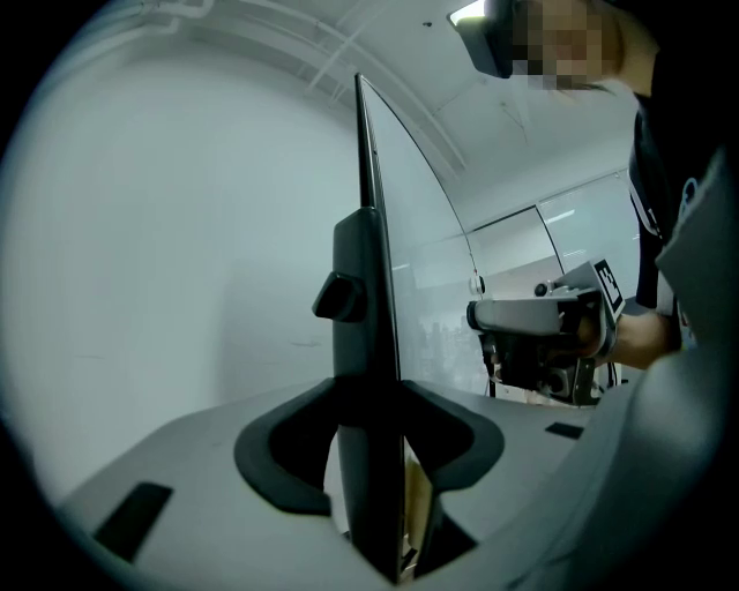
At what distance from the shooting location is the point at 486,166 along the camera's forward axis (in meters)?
1.673

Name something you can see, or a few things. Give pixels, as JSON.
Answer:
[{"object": "black post", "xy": [364, 300]}]

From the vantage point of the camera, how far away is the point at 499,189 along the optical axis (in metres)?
1.618

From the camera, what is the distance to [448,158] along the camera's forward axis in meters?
1.762

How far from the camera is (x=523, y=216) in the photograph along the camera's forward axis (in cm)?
149.6

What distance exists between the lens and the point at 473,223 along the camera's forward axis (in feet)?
6.156

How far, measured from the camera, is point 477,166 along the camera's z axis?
175.0 cm

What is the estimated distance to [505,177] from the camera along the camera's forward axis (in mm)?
1543

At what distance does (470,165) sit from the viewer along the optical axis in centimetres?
180.3
